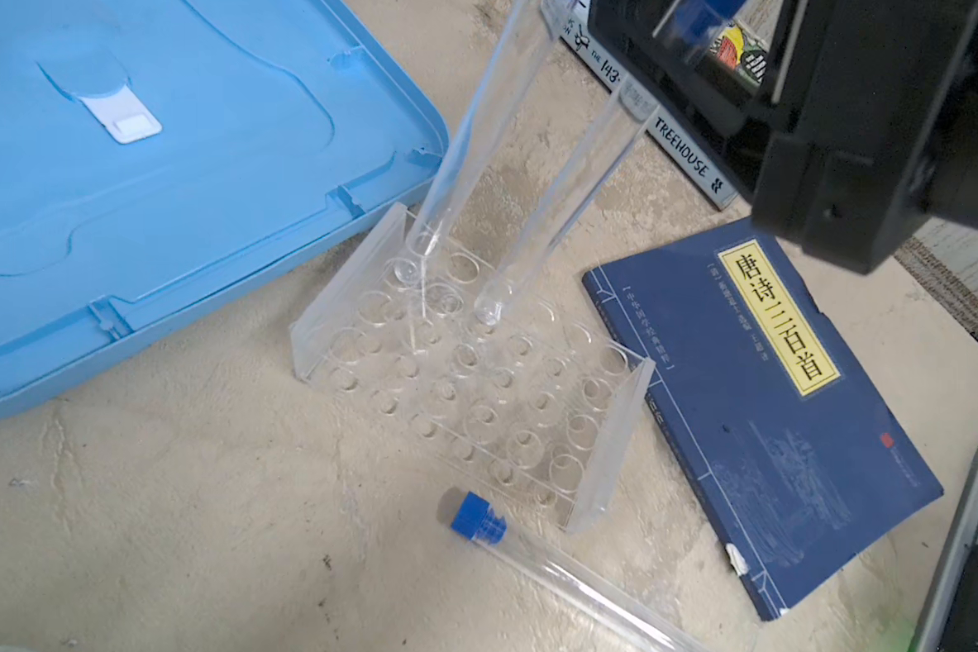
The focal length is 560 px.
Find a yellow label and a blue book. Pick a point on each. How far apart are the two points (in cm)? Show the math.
Yellow label: at (746, 263), depth ≈ 33.0 cm
Blue book: at (806, 469), depth ≈ 29.0 cm
Offset across the image ≈ 11.1 cm
Depth offset = 33.0 − 29.0 = 4.0 cm
Straight-line distance = √(offset across the image² + depth offset²) = √(11.1² + 4.0²) = 11.8 cm
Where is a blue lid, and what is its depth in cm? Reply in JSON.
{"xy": [107, 115], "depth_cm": 24.0}
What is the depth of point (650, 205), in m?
0.348
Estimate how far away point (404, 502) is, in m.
0.226
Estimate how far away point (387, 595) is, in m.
0.211
